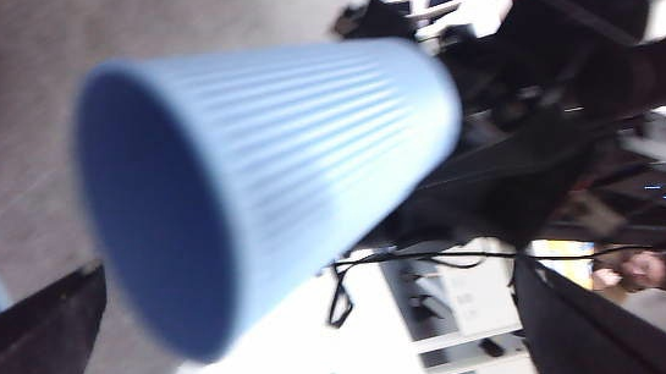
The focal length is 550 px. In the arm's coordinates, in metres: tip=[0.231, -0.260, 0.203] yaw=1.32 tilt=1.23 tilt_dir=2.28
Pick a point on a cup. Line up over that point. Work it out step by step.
Cup: at (263, 192)
Going straight down, the gripper lands at: (314, 275)
Error right in the image ≈ -0.030 m
Error up in the image ≈ 0.006 m
Image right, in the arm's axes = (cos(yaw), sin(yaw)) = (cos(1.32), sin(1.32)) = (0.248, 0.969)
Image up, in the arm's axes = (-sin(yaw), cos(yaw)) = (-0.969, 0.248)
Move = error right × image right + error up × image up = -0.030 × (0.248, 0.969) + 0.006 × (-0.969, 0.248) = (-0.013, -0.028) m
New position = tip + move = (0.231, -0.260) + (-0.013, -0.028) = (0.218, -0.288) m
Distance to move = √((-0.013)² + (-0.028)²) = 0.031 m
Lined up to begin with (within 0.02 m)? 0.031 ≥ 0.02, so no
